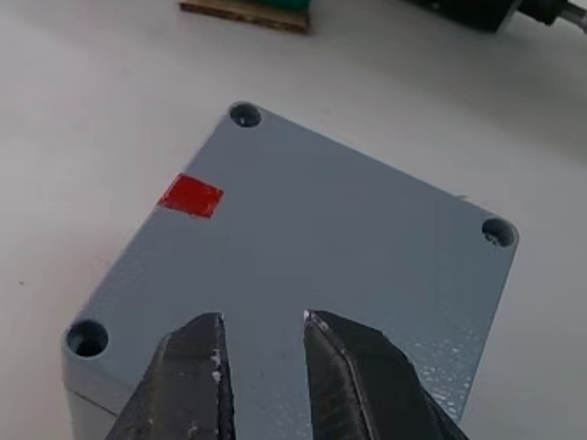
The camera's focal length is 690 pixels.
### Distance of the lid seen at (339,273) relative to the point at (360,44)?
15.5 centimetres

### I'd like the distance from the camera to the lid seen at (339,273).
14.0 centimetres

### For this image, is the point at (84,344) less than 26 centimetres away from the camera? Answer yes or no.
yes

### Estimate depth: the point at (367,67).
26.6 centimetres

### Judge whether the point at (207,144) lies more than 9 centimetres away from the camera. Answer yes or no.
yes

